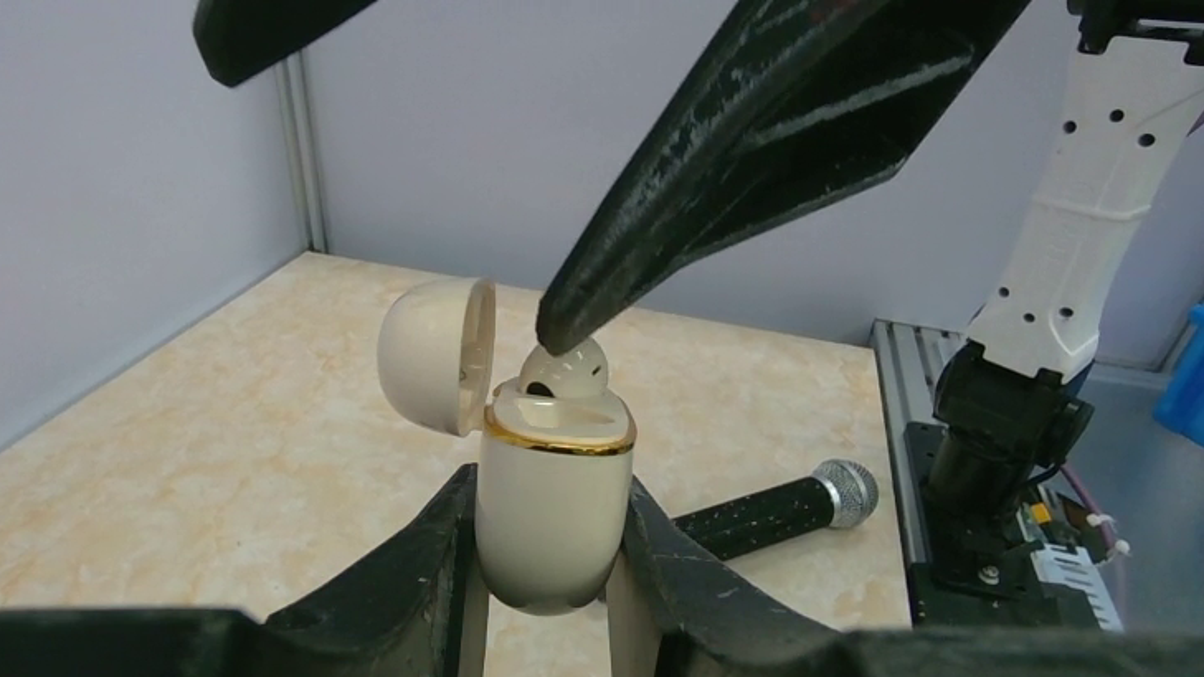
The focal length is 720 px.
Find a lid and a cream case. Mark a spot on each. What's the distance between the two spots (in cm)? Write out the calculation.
Lid: at (438, 322), depth ≈ 9.5 cm
Cream case: at (555, 420), depth ≈ 9.7 cm
Gap in the image plane ≈ 2.0 cm
Depth gap = 9.7 − 9.5 = 0.2 cm
Total distance = √(gap in the image plane² + depth gap²) = √(2.0² + 0.2²) = 2.0 cm
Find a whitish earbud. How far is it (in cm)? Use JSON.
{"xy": [570, 375], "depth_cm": 10.5}
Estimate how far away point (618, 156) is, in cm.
81.6
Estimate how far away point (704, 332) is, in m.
0.793
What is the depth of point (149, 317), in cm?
74.5
